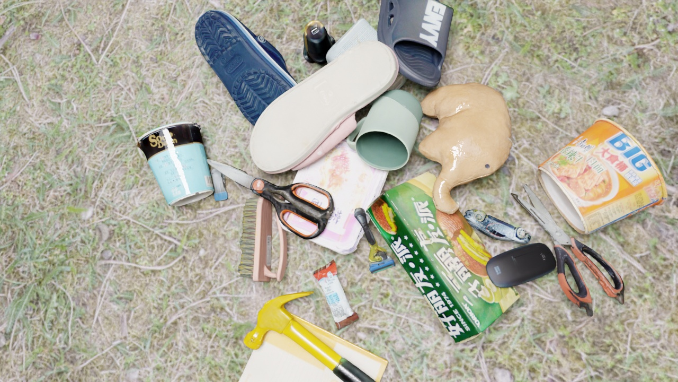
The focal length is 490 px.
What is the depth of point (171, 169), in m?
0.77
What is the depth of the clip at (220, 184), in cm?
85.0
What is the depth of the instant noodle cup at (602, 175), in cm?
71.2
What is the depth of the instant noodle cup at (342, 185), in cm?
79.6
